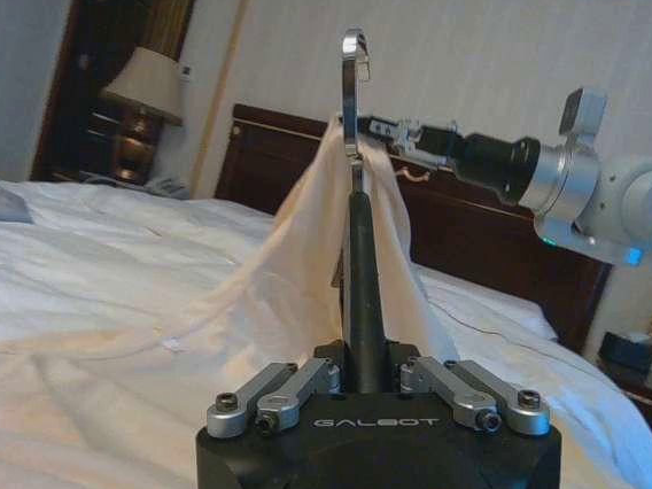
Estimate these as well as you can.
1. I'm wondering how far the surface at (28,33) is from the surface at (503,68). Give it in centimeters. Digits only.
310.8
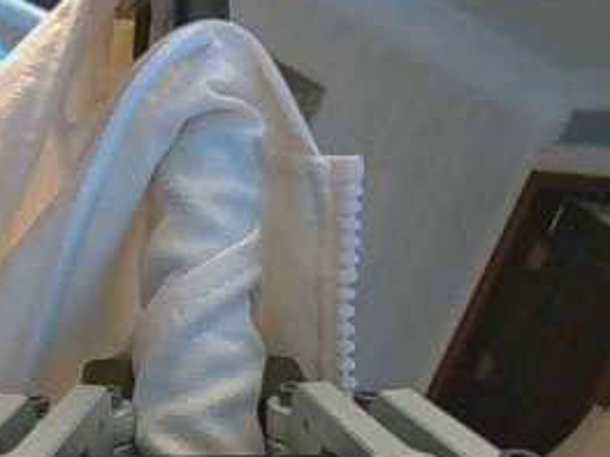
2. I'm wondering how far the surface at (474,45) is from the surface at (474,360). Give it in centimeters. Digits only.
125.6
